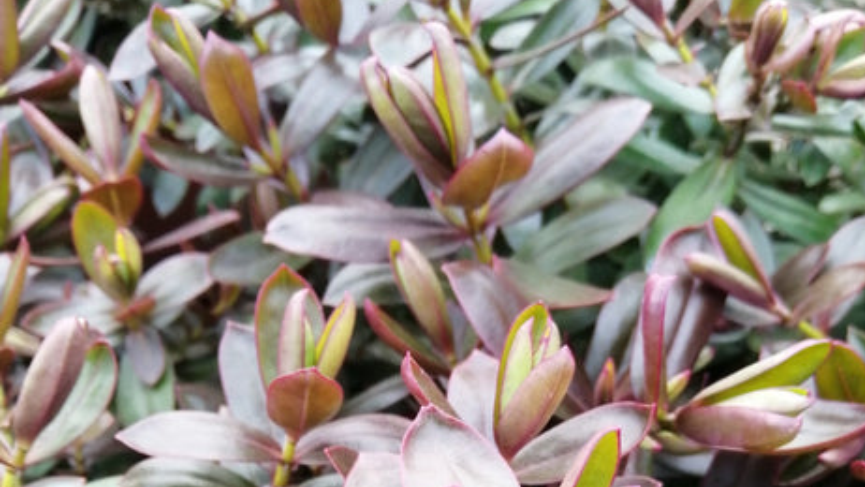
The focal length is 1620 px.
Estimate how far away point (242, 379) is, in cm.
42.6
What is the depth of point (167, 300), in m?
0.474
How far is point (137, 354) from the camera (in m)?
0.469
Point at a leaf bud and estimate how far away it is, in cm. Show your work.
Position in the image: (766, 34)
Edges: (751, 72), (779, 0)
Size in pixels = sqrt((779 - 751)^2 + (72 - 0)^2) = 77 px
Real size ≈ 2.1 cm
Distance from the camera = focal length * real size / size in pixels = 1620 * 2.1 / 77 = 44.2 cm
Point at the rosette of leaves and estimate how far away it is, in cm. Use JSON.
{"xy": [261, 435], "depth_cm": 40.9}
